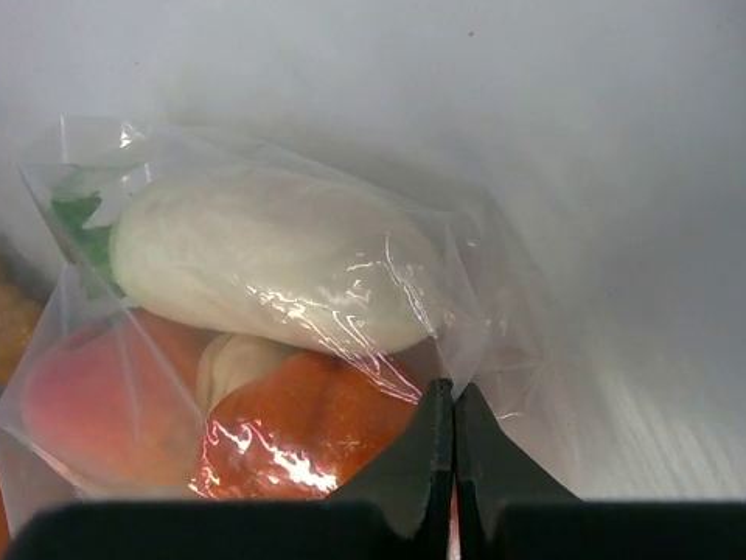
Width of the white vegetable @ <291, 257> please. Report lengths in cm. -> About 4.8 centimetres.
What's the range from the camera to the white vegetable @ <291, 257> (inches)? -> Its depth is about 6.4 inches.
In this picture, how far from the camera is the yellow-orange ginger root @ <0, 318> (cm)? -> That's 33.6 centimetres.
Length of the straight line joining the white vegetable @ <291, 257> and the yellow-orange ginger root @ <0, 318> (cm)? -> It comes to 27.4 centimetres.
